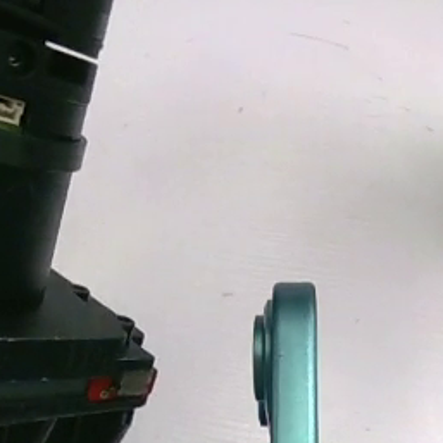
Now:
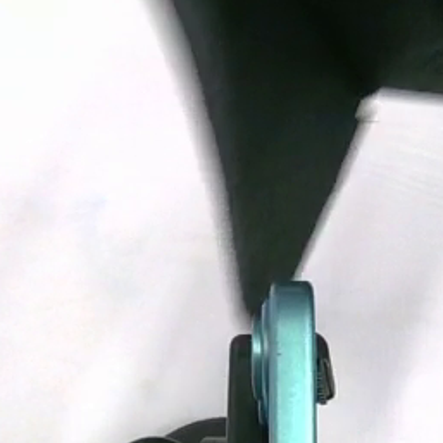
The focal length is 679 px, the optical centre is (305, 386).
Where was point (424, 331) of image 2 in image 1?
out of view
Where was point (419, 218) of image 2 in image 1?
hidden
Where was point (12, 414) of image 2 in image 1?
out of view
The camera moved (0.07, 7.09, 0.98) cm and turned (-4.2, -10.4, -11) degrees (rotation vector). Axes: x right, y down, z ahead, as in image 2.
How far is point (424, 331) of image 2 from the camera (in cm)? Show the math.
In image 1: out of view, so can't triangulate
Depth ~ 37.2 cm
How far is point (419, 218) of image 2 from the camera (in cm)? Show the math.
In image 1: hidden, so can't triangulate
Depth ~ 39.3 cm
